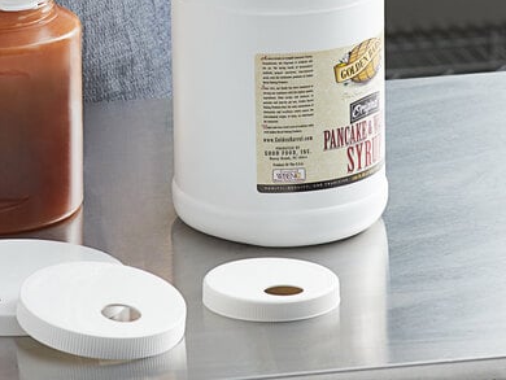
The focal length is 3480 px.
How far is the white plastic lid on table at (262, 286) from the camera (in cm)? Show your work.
Edges: (201, 289), (340, 289)
True span ≈ 9.6 cm
Span in pixels = 340 - 201 = 139 px
Depth = focal length · true span / span in pixels = 3480 · 9.6 / 139 = 240.3 cm
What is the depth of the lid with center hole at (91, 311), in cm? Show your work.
Edges: (16, 306), (186, 315)
True span ≈ 11.6 cm
Span in pixels = √((186 - 16)² + (315 - 306)²) = 170 px
Depth = focal length · true span / span in pixels = 3480 · 11.6 / 170 = 237.5 cm
